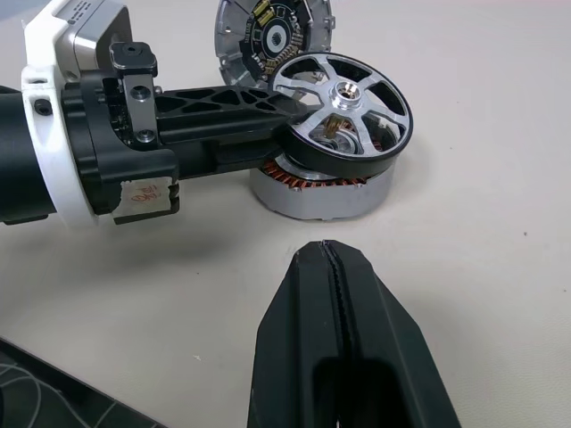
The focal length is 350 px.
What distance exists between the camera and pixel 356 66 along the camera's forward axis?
0.21m

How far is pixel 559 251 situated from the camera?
17.9 centimetres

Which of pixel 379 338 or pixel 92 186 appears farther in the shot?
pixel 92 186

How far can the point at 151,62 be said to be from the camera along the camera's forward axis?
0.408ft

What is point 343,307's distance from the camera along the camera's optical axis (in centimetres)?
6.7

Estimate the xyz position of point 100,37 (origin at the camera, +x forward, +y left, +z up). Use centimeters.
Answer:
(14.9, 7.6, 7.5)

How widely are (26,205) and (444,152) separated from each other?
0.23 m

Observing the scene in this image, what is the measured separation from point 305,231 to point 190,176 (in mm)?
75

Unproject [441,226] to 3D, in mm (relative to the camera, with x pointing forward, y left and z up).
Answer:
(197, -90, -7)

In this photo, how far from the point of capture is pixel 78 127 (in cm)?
12.1

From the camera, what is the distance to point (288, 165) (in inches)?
7.39

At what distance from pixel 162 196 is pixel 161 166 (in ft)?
0.05

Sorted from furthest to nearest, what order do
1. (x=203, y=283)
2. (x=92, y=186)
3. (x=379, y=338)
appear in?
(x=203, y=283)
(x=92, y=186)
(x=379, y=338)

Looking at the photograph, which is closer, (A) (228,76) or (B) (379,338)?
(B) (379,338)

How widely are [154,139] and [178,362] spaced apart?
0.10 meters

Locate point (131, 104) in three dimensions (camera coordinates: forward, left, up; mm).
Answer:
(121, 51, 37)

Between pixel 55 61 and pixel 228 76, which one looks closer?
pixel 55 61

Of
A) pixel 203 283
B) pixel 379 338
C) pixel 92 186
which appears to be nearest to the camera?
pixel 379 338

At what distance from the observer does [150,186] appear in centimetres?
13.0

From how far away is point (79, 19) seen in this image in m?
0.15

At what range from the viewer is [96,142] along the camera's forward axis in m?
0.12

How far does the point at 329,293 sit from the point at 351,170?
11.8 centimetres

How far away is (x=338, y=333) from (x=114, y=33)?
169 mm
